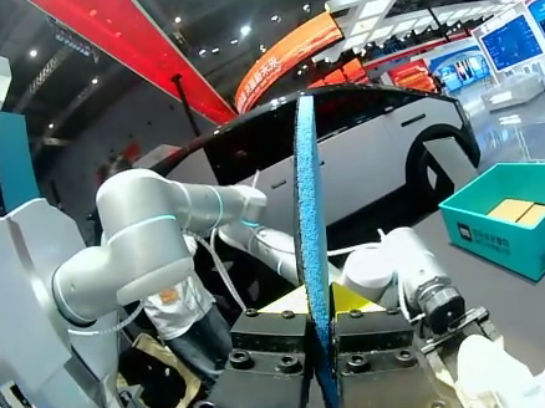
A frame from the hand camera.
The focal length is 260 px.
**is the point at column 213, row 174 closer than 4.2 m to the camera
(Y/N)**
Y

**is the point at column 464, row 199 closer than 1.3 m to the camera
(Y/N)**
Y

**is the point at column 207, row 101 closer than 16 m to the camera
(Y/N)**
Y

**is the point at column 528, row 156 closer than 5 m to the camera
(Y/N)**
Y

**is the point at column 499, row 127 closer than 6 m to the camera
(Y/N)**
Y

**is the point at column 386, row 121 closer than 1 m to the camera
(Y/N)**
N

**From the viewpoint of this shot, is the point at column 408, row 107 under 4 m away? (Y/N)**
Y

